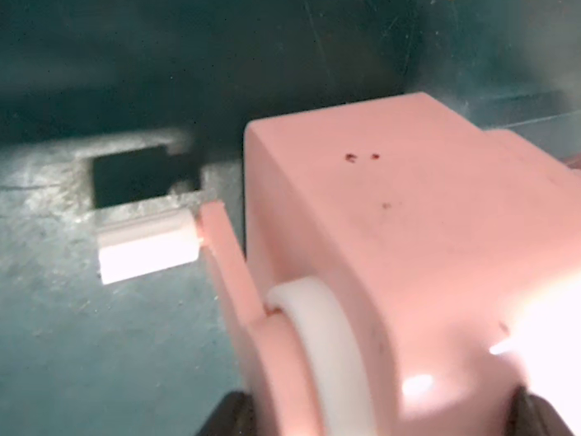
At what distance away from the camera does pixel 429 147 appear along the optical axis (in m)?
0.115

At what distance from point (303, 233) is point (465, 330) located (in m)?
0.033

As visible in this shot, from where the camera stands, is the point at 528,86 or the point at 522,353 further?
the point at 528,86

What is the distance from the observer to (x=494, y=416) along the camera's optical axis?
0.299 feet

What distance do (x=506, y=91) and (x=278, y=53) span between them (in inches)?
2.96

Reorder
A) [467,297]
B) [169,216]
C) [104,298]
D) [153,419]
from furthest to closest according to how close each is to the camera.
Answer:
[153,419] > [104,298] > [169,216] > [467,297]

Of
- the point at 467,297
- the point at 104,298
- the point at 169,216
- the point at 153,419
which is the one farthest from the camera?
the point at 153,419

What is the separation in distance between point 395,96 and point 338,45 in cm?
2.3

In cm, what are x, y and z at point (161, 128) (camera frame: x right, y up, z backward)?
(-2.7, 1.9, -12.8)

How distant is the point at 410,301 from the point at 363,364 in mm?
12

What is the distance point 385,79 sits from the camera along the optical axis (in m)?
0.142

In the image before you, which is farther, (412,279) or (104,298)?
(104,298)

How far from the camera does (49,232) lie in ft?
0.432

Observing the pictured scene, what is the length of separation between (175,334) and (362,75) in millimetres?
80

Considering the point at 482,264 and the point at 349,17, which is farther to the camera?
the point at 349,17

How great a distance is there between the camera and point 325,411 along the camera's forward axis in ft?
0.285

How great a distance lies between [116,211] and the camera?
135 millimetres

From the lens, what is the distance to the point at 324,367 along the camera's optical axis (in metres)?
0.088

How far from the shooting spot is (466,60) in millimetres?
147

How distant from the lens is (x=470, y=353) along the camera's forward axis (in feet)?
0.274

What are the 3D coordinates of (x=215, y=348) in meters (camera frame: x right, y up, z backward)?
(-0.019, -0.032, -0.166)

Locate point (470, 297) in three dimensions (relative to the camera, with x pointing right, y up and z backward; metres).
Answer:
(0.028, -0.011, -0.084)
